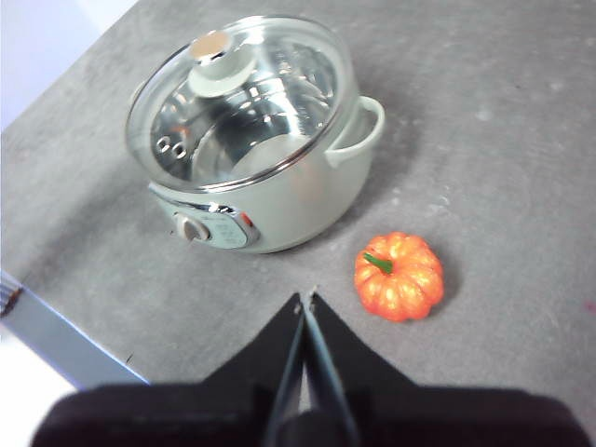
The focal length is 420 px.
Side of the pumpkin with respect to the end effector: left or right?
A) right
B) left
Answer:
A) right
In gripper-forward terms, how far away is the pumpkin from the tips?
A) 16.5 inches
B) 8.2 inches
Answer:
B) 8.2 inches
